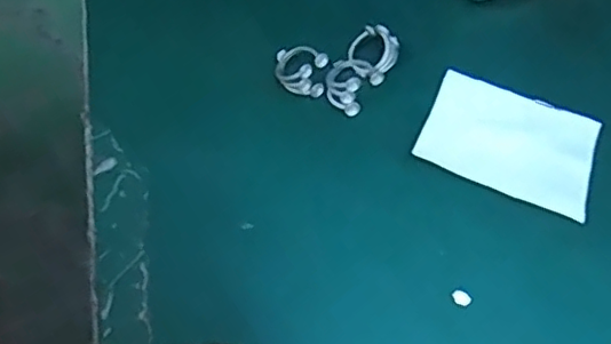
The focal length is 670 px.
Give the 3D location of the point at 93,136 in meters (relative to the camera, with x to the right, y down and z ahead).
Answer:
(-0.092, -0.015, 0.288)

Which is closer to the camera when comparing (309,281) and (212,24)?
(309,281)

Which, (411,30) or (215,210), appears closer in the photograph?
(215,210)

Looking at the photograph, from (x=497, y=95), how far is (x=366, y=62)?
6.0cm

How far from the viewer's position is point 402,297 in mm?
264

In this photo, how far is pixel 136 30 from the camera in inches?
12.41

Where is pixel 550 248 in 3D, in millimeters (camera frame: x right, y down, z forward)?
(99, 31, 269)

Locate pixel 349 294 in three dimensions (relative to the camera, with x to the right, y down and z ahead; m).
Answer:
(0.017, 0.048, 0.265)

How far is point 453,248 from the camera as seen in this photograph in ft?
0.888

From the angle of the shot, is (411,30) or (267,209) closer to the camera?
(267,209)

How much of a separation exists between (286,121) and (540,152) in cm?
11.0

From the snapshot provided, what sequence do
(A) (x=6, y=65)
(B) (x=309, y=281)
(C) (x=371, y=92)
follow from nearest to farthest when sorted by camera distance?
1. (B) (x=309, y=281)
2. (C) (x=371, y=92)
3. (A) (x=6, y=65)

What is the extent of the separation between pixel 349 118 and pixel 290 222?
55 mm

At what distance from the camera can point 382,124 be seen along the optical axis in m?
0.291

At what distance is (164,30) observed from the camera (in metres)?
0.312

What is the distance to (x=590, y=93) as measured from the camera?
0.990 ft

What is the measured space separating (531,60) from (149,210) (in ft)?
0.605

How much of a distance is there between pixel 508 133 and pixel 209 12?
0.149 m

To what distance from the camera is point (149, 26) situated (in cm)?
31.6

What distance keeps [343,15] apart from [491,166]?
9.7 centimetres

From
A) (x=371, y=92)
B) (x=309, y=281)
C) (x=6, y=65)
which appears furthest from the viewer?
(x=6, y=65)

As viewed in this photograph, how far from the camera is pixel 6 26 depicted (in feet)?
3.911

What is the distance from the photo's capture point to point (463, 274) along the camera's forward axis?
0.266 m
